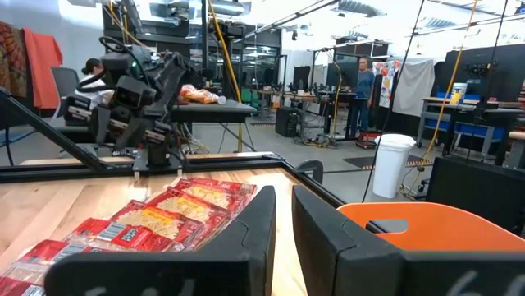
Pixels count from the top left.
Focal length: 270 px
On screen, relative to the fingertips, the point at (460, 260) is lower.
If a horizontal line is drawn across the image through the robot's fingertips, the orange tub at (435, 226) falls below it.
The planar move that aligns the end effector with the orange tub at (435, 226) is 22 cm right and 16 cm down.
